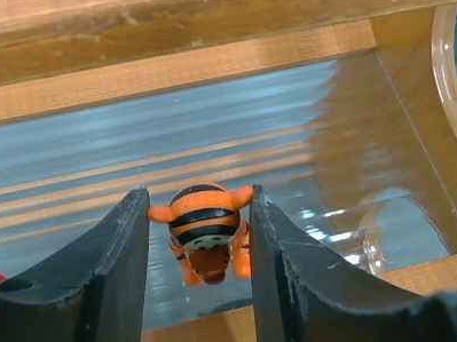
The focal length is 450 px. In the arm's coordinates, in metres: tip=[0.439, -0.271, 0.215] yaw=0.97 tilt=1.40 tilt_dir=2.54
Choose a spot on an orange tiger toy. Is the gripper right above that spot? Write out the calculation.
Orange tiger toy: at (209, 231)
Going straight down, the gripper lands at: (198, 201)
Offset right in the image ≈ 0.003 m
Offset up in the image ≈ -0.012 m
Image right, in the arm's axes = (cos(yaw), sin(yaw)) = (cos(0.97), sin(0.97)) = (0.565, 0.825)
Image up, in the arm's axes = (-sin(yaw), cos(yaw)) = (-0.825, 0.565)
Move = offset right × image right + offset up × image up = 0.003 × (0.565, 0.825) + (-0.012) × (-0.825, 0.565) = (0.012, -0.004) m
Goal = tip + move = (0.439, -0.271) + (0.012, -0.004) = (0.451, -0.275) m
Distance to move = √(0.012² + (-0.004)²) = 0.013 m
Lined up (within 0.02 m)? 0.013 < 0.02, so yes
